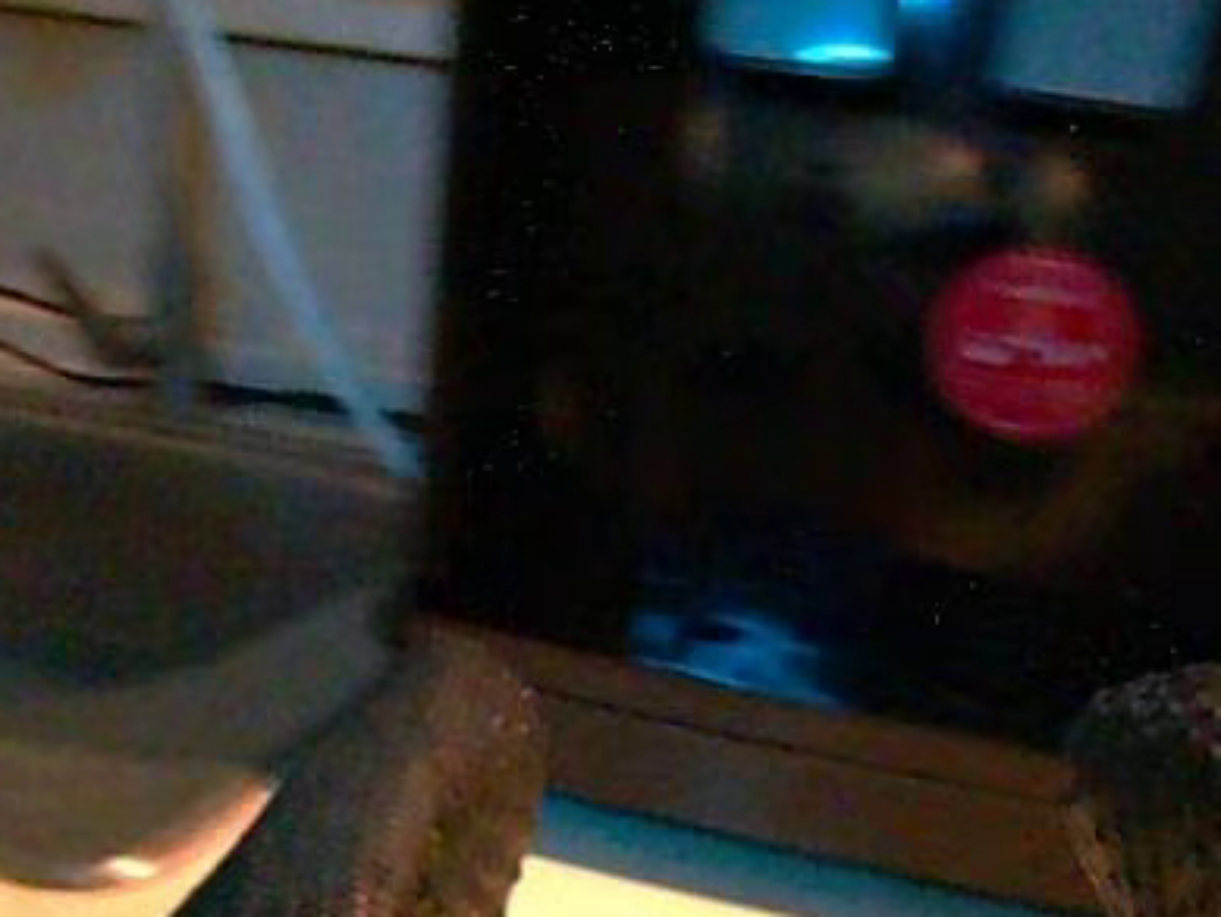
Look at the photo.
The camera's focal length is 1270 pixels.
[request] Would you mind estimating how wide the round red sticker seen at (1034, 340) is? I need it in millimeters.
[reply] 52mm
